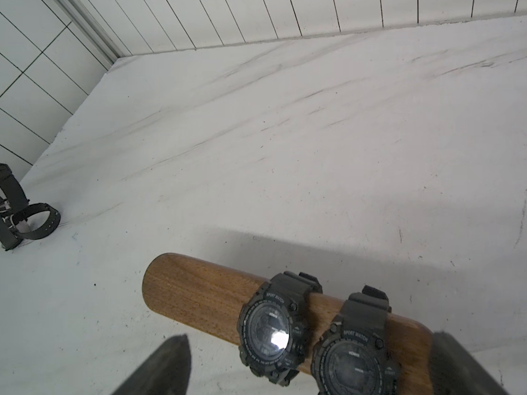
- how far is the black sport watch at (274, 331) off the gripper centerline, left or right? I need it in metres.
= left: 0.023
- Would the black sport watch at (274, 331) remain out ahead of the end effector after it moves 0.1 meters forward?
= No
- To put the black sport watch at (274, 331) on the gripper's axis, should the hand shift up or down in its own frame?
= down
